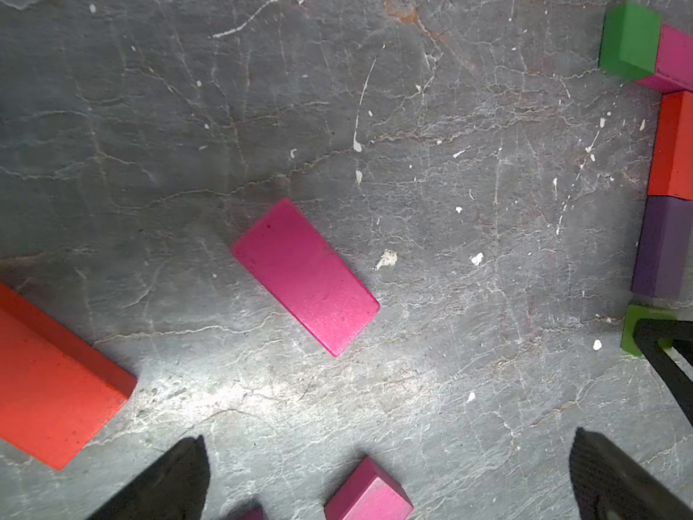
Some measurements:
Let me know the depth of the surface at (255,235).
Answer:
5.8 in
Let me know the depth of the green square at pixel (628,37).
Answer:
7.3 in
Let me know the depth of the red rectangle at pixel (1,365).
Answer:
5.2 in
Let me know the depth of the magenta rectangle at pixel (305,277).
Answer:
6.1 in
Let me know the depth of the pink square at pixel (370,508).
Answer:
7.0 in
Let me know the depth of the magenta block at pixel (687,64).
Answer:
7.9 in
